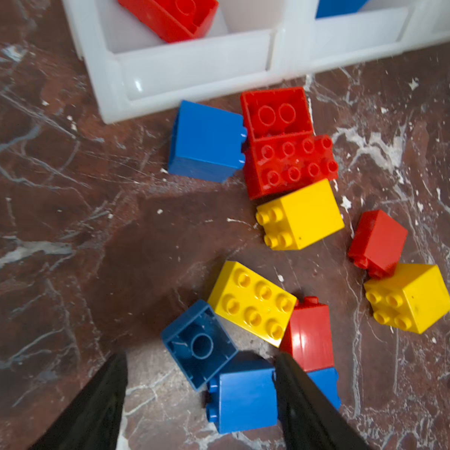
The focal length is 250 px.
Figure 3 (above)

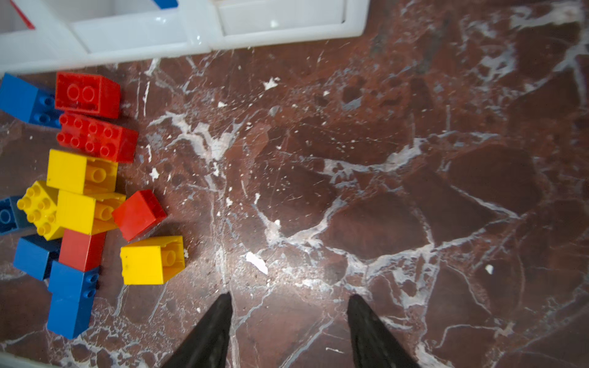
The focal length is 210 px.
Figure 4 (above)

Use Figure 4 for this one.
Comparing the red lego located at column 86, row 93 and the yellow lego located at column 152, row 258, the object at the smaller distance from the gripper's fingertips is the yellow lego.
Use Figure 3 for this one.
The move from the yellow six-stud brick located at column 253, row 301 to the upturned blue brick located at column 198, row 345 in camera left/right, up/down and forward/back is 3.4 cm to the left, 2.2 cm down and 0.8 cm back.
